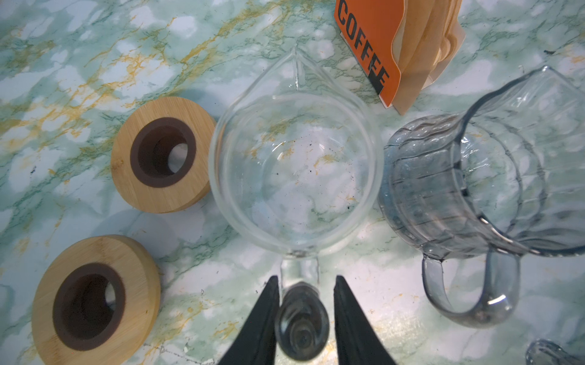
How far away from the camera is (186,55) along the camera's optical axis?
229 millimetres

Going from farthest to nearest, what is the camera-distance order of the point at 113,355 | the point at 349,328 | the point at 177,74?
1. the point at 177,74
2. the point at 113,355
3. the point at 349,328

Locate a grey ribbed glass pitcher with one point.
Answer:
(443,189)

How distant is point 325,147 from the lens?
20.1cm

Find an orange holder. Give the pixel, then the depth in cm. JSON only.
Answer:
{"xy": [364, 38], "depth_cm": 18.6}

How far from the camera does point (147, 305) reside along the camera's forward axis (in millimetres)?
163

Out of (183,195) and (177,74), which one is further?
(177,74)

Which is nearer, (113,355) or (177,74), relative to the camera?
(113,355)

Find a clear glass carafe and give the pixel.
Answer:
[218,176]

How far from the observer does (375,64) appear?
7.35 inches

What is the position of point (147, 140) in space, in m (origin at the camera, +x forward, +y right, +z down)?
(0.187, -0.144, -0.024)

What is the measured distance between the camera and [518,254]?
0.099 meters

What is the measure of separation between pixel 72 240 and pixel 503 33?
474 millimetres

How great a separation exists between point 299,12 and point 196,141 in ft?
0.567

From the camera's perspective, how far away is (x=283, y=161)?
0.659ft

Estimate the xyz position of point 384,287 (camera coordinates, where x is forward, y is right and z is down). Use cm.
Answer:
(17.6, 6.8, 9.6)

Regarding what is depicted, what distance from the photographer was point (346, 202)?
19.1cm

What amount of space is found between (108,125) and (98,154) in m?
0.030

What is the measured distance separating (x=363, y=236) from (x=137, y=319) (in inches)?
7.66

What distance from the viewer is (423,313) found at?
0.561 feet
